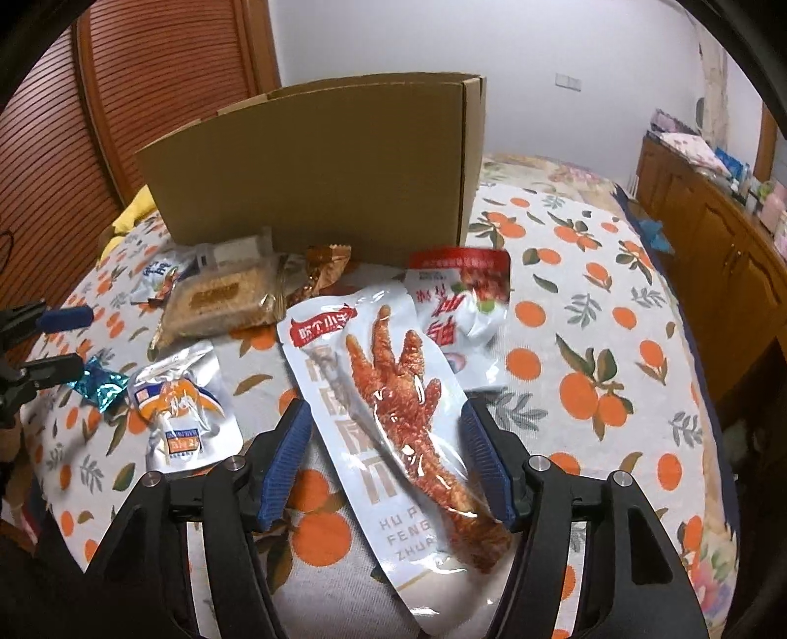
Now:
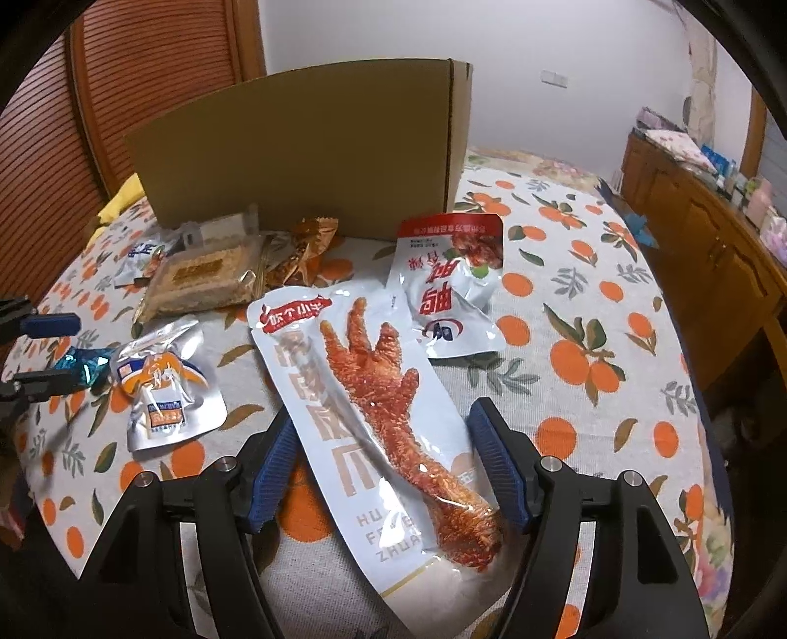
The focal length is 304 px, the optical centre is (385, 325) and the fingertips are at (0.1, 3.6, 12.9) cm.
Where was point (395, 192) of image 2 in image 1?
[407, 219]
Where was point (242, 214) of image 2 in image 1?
[256, 236]
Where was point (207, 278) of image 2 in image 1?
[225, 302]
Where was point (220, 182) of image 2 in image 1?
[233, 203]
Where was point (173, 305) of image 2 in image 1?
[191, 329]
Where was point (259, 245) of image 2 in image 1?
[274, 268]
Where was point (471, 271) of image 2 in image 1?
[478, 305]
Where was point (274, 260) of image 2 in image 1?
[289, 285]
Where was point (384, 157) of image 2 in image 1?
[396, 183]
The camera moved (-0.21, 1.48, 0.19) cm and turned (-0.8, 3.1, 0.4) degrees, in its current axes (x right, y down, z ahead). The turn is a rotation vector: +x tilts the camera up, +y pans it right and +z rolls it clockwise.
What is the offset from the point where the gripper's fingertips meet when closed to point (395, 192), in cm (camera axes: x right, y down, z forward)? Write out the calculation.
In image 1: (407, 219)
Lens distortion: too large to triangulate
Depth by eye ≈ 16.9 cm
Right of the camera ≈ 0.6 cm
Down from the camera ≈ -8.0 cm
From the fingertips = (right, down, depth) - fingertips = (0.6, -8.0, 16.9) - (0.1, 3.6, 12.9) = (0.5, -11.6, 4.0) cm
Between the fingers? no
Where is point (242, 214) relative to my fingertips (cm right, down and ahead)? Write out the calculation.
In image 1: (256, 236)
Lens distortion: too large to triangulate
Depth by eye ≈ 19.8 cm
Right of the camera ≈ -10.7 cm
Down from the camera ≈ -8.4 cm
From the fingertips = (right, down, depth) - fingertips = (-10.7, -8.4, 19.8) - (0.1, 3.6, 12.9) = (-10.8, -12.0, 6.9) cm
Between the fingers? no
